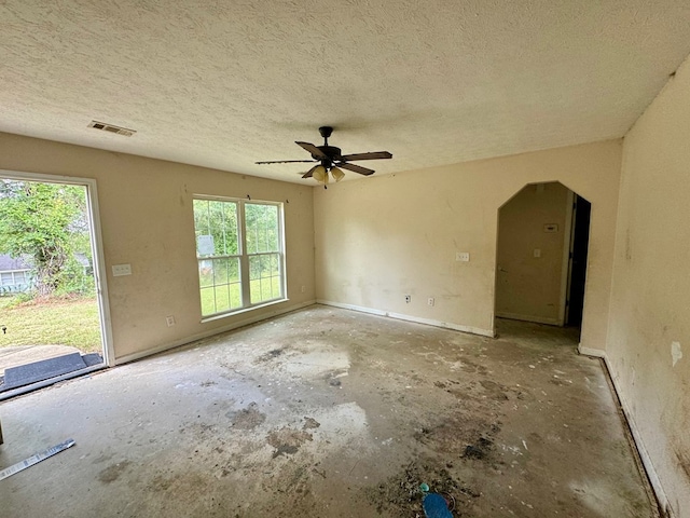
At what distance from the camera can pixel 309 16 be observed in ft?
4.08

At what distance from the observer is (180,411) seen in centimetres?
236

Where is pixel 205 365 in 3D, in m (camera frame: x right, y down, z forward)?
(-1.55, 1.18, 3.20)

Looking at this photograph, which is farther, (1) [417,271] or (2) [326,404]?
(1) [417,271]

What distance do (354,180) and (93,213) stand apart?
352cm

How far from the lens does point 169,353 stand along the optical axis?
3531 millimetres

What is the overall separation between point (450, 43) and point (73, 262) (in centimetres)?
658

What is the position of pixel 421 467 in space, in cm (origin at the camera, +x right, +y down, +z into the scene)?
(47, 128, 176)

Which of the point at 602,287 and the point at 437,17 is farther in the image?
the point at 602,287

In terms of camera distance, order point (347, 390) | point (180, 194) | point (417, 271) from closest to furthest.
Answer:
point (347, 390), point (180, 194), point (417, 271)

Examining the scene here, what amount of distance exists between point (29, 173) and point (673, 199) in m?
4.85

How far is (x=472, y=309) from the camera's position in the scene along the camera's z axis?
398 centimetres

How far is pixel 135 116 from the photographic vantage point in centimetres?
222

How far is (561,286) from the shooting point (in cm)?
423

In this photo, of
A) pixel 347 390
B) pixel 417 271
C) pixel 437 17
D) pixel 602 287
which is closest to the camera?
pixel 437 17

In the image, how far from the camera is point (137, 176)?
3307 millimetres

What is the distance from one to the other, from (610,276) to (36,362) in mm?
6430

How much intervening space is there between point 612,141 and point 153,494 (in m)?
4.76

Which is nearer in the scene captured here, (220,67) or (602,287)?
(220,67)

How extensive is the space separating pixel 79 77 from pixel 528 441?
3.62 m

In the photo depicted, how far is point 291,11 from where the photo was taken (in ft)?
3.97

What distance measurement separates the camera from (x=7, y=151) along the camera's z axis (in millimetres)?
2504

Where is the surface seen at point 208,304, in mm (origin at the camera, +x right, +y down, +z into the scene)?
(-1967, 661, 4148)
